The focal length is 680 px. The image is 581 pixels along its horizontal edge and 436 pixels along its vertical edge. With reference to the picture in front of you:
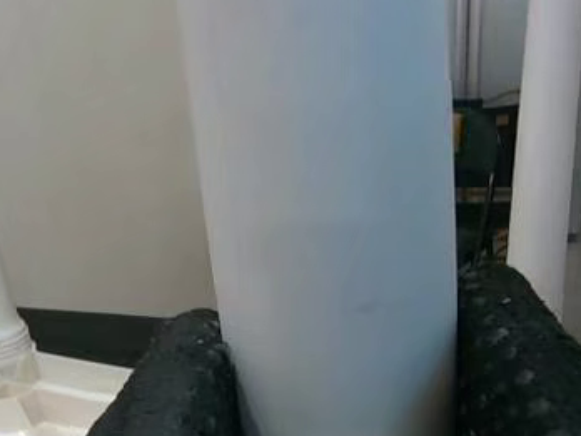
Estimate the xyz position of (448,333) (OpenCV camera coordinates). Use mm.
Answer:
(19, 14, 80)

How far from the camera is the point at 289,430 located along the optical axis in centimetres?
8.0

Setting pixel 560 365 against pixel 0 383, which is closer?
pixel 560 365

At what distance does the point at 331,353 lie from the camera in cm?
7.6

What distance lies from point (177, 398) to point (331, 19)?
0.042m

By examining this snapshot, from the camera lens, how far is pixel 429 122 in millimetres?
74

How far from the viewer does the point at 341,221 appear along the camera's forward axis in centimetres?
7.2

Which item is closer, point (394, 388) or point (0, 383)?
point (394, 388)

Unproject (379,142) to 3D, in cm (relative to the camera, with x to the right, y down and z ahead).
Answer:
(0.9, -0.8, 7.2)

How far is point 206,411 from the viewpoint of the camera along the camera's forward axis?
71 mm

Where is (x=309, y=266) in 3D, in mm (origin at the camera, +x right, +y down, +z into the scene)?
(2, 5, 74)

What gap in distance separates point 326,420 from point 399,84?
1.52 inches

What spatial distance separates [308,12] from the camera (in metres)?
0.069

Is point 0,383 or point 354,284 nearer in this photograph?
point 354,284

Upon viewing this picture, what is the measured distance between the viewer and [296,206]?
0.239ft

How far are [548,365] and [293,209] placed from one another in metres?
0.031

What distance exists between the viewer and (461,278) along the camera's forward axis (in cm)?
8.8

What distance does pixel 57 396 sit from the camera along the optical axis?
0.576m

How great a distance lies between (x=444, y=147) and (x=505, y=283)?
0.066 feet
